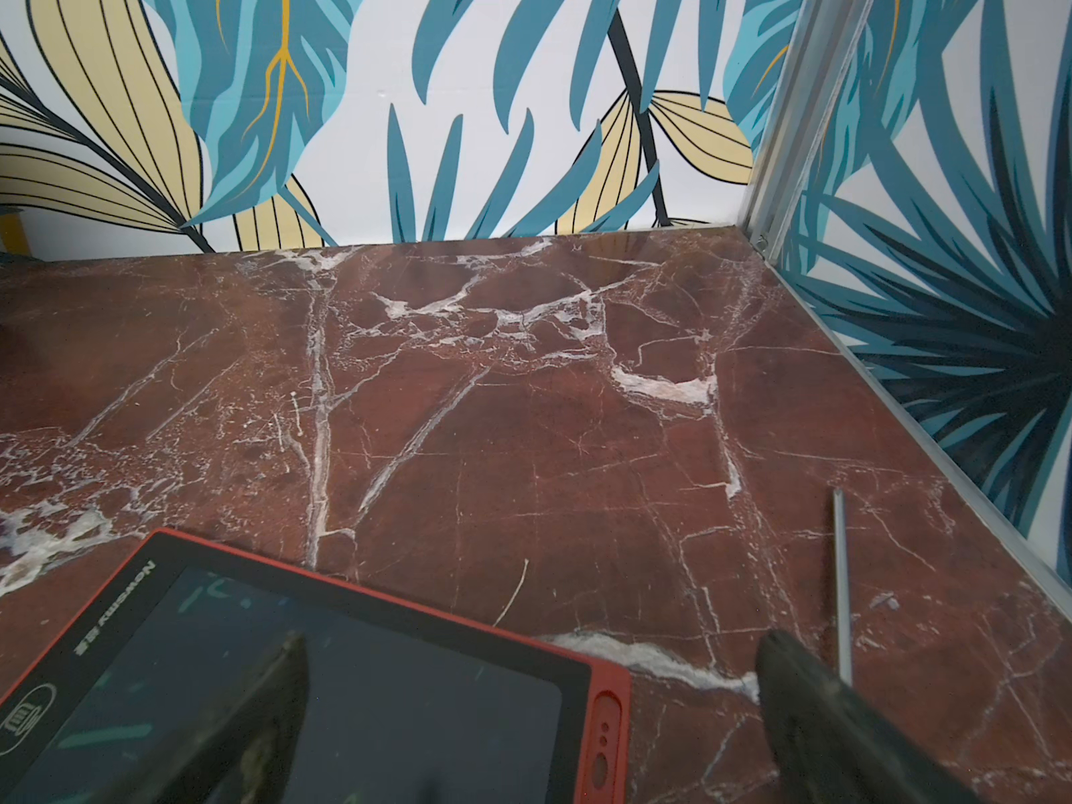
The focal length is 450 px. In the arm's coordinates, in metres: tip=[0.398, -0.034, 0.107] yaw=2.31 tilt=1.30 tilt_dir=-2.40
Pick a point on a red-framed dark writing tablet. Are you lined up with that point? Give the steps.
Red-framed dark writing tablet: at (289, 648)
Where the gripper would land if lowered straight down: (531, 761)
Error right in the image ≈ -0.049 m
Error up in the image ≈ -0.003 m
Image right, in the arm's axes = (cos(yaw), sin(yaw)) = (cos(2.31), sin(2.31)) = (-0.674, 0.739)
Image up, in the arm's axes = (-sin(yaw), cos(yaw)) = (-0.739, -0.674)
Move = error right · image right + error up · image up = -0.049 · (-0.674, 0.739) + (-0.003) · (-0.739, -0.674) = (0.035, -0.034) m
Goal = tip + move = (0.398, -0.034) + (0.035, -0.034) = (0.433, -0.068) m
Distance to move = √(0.035² + (-0.034)²) = 0.049 m
Lined up (within 0.02 m)? 0.049 ≥ 0.02, so no
